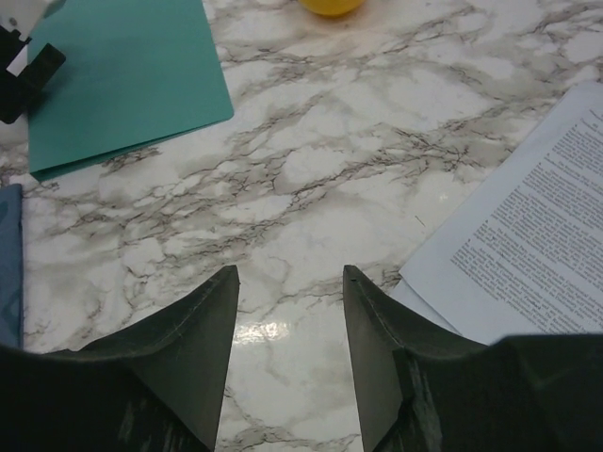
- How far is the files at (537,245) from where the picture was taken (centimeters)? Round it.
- 33 centimeters.
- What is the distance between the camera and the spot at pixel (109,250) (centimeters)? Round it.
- 38 centimeters.
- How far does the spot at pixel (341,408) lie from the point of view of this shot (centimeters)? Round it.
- 30 centimeters.
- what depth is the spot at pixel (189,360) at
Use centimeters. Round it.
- 9 centimeters.
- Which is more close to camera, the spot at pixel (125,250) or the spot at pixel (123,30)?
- The spot at pixel (125,250).
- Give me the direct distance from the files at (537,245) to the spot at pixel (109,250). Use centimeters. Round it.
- 41 centimeters.
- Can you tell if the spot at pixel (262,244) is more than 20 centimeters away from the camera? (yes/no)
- Yes.
